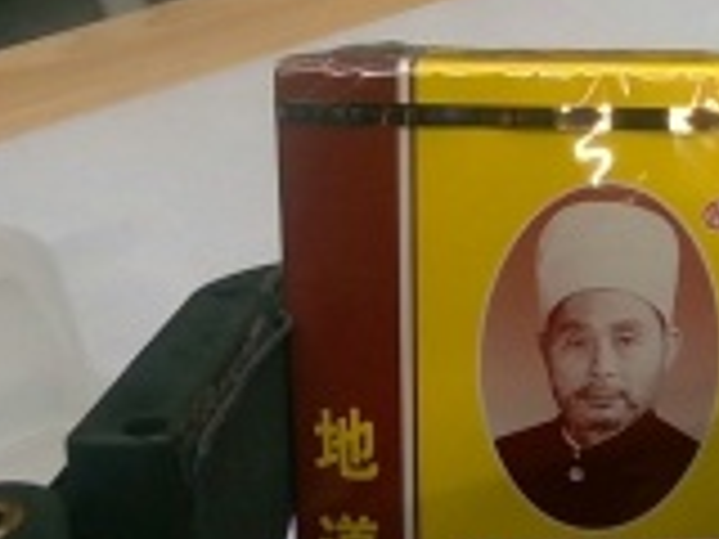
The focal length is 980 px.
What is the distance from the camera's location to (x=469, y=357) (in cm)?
9.1

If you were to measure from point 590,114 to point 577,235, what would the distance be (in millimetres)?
11

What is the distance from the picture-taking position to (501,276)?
0.089 meters

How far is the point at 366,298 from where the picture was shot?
91 millimetres

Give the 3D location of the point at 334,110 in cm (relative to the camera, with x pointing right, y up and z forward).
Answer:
(-0.2, 1.4, 8.7)

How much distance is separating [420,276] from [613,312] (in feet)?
0.059

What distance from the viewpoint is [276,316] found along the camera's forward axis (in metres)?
0.094

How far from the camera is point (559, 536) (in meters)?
0.092

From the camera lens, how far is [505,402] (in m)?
0.091

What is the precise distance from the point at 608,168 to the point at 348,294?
26 mm

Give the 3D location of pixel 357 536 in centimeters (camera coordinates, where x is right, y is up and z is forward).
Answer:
(0.0, -2.6, 9.5)

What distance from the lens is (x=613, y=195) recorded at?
0.086m

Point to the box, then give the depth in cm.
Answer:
(599, 415), 9.0 cm

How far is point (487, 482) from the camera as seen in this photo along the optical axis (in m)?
0.092
